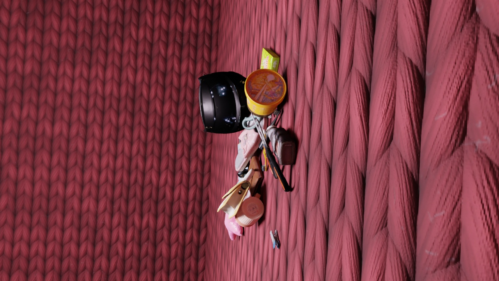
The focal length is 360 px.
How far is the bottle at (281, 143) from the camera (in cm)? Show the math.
Opposite edges: (275, 126), (289, 165)
Actual size ~ 11.3 cm
Apparent size = sqrt((289 - 275)**2 + (165 - 126)**2) = 41 px
Depth = focal length * actual size / apparent size = 360 * 11.3 / 41 = 99.2 cm
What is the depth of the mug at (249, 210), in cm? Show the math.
Opposite edges: (260, 195), (236, 221)
Actual size ~ 12.1 cm
Apparent size = sqrt((260 - 236)**2 + (221 - 195)**2) = 35 px
Depth = focal length * actual size / apparent size = 360 * 12.1 / 35 = 124.5 cm
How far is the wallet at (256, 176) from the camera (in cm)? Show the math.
Opposite edges: (256, 155), (254, 195)
Actual size ~ 14.3 cm
Apparent size = sqrt((256 - 254)**2 + (195 - 155)**2) = 40 px
Depth = focal length * actual size / apparent size = 360 * 14.3 / 40 = 128.7 cm
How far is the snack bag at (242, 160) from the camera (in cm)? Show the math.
Opposite edges: (240, 142), (241, 180)
Actual size ~ 16.2 cm
Apparent size = sqrt((241 - 240)**2 + (180 - 142)**2) = 38 px
Depth = focal length * actual size / apparent size = 360 * 16.2 / 38 = 153.5 cm
